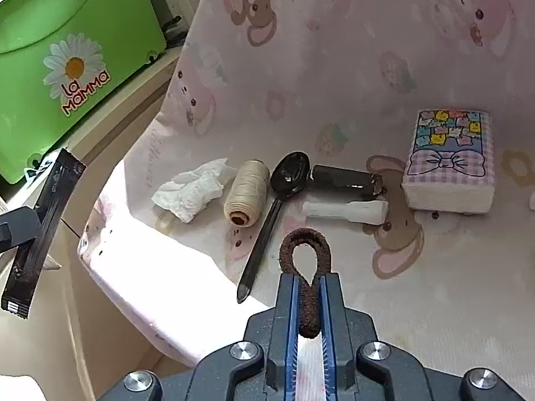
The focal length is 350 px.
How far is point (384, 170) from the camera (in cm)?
23.8
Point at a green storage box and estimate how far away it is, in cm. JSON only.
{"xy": [45, 63], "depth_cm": 38.2}
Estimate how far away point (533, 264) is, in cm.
15.6
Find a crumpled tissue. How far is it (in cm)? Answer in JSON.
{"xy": [194, 190], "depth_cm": 26.4}
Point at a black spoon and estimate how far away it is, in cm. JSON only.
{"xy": [278, 209], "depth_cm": 23.4}
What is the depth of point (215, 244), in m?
0.234
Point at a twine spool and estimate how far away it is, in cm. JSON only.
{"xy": [246, 191], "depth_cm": 23.2}
